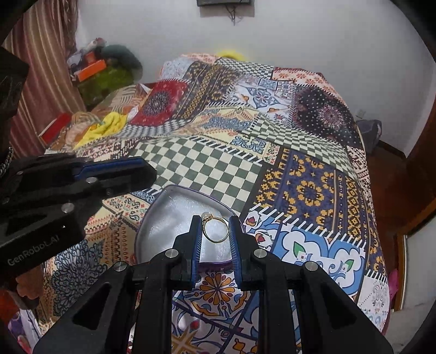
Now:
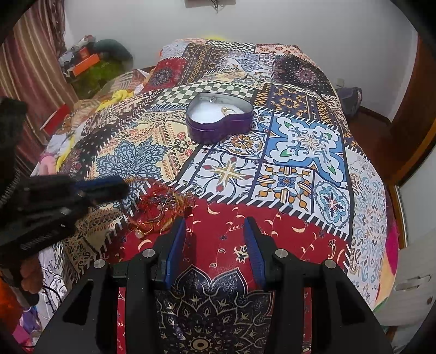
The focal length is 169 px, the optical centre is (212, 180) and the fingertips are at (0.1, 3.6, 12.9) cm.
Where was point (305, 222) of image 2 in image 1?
out of view
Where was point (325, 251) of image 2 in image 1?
out of view
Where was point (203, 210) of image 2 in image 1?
out of view
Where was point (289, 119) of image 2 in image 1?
[303, 235]
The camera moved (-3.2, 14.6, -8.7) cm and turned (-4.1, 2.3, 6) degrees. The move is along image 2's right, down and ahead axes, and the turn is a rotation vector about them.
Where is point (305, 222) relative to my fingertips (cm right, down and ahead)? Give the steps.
Same point in image 1: out of view, so can't triangulate
Depth ≈ 13.2 cm
Right of the camera ≈ 8.4 cm
Down from the camera ≈ 3.8 cm
Offset = (right, down, depth) - fingertips = (8.4, 3.8, 13.2) - (0.1, 3.6, 12.9) = (8.3, 0.2, 0.3) cm
Between the fingers? no
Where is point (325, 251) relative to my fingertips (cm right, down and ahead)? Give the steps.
Same point in image 1: out of view, so can't triangulate
Depth ≈ 11.9 cm
Right of the camera ≈ 10.4 cm
Down from the camera ≈ 6.6 cm
Offset = (right, down, depth) - fingertips = (10.4, 6.6, 11.9) - (0.1, 3.6, 12.9) = (10.3, 3.0, -1.0) cm
Between the fingers? no
